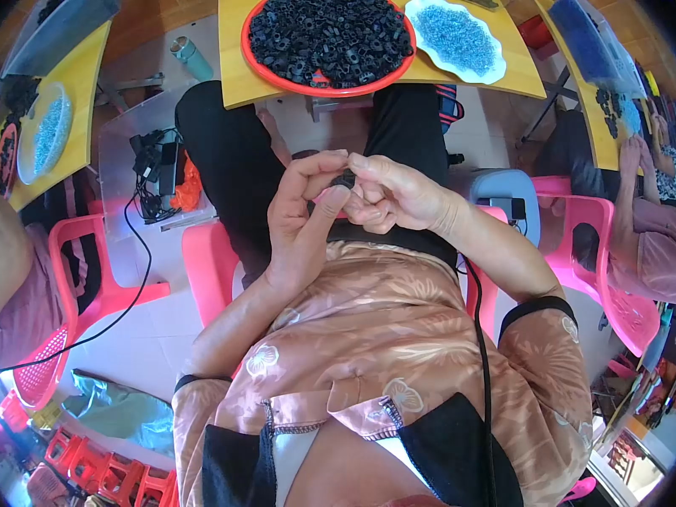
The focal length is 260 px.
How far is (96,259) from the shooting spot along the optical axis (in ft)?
1.48

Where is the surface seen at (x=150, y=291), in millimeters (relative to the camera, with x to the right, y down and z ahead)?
(-660, 134, 748)

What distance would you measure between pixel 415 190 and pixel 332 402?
179 mm

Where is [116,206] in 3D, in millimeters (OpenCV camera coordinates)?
(-520, -115, 447)

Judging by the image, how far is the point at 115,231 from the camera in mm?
435

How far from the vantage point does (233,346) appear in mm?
267

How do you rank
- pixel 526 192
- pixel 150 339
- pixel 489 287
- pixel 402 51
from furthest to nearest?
pixel 150 339
pixel 526 192
pixel 489 287
pixel 402 51

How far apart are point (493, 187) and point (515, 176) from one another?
104mm

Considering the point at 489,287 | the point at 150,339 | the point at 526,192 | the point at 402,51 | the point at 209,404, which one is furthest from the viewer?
the point at 150,339

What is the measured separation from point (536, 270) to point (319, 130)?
748 millimetres

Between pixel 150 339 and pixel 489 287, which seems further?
pixel 150 339

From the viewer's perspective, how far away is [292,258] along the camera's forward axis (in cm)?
22.5

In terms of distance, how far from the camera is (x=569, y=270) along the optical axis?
62.4 cm

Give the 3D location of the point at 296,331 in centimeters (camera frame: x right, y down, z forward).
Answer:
(-4.2, 7.9, 25.5)

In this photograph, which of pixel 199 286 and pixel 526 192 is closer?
pixel 199 286

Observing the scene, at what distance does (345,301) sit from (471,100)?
3.206ft

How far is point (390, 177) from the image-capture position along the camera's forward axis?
19.9cm

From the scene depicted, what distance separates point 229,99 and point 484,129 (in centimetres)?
93.1

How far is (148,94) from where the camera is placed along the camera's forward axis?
0.63 meters

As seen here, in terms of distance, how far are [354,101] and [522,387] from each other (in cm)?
80.9

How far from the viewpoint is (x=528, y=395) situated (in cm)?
14.8

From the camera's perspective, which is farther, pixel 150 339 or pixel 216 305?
pixel 150 339

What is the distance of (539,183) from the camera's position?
613 mm
